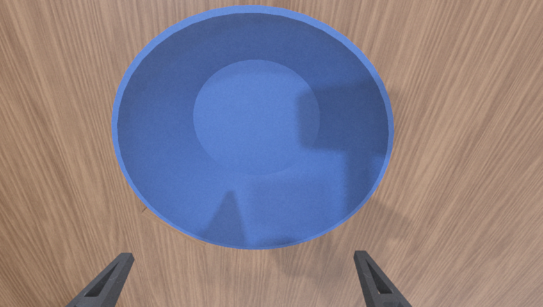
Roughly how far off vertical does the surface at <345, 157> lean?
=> 34°
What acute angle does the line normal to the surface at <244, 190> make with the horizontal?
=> 39°
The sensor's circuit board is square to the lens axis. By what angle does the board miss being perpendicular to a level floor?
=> 58°
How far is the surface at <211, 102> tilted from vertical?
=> 90°
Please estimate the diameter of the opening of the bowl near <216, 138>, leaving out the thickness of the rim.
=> 6 inches
